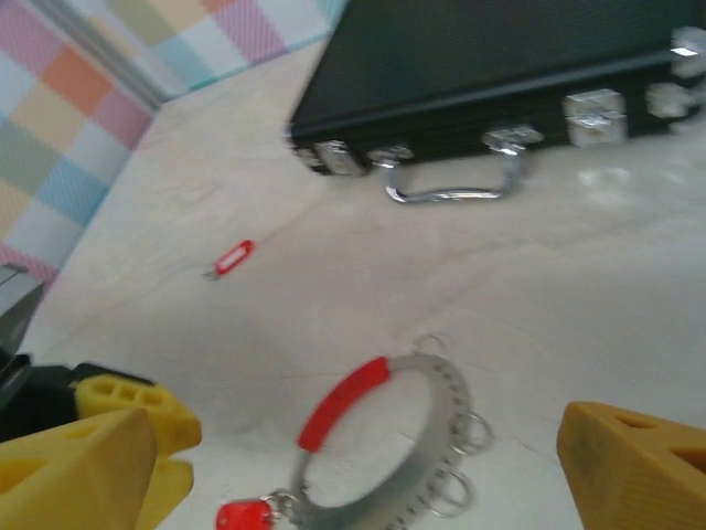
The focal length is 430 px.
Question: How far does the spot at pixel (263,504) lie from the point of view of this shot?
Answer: 28.3 centimetres

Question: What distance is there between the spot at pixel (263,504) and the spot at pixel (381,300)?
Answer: 15.7 centimetres

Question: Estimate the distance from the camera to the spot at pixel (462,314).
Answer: 27.7 centimetres

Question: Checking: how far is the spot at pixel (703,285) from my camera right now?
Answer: 21.5 centimetres

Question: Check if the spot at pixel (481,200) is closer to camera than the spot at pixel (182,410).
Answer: No

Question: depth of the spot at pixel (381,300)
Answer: 31.7 centimetres

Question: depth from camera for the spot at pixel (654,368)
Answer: 20.9 centimetres

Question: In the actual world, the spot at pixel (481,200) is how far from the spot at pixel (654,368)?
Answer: 15.2 centimetres

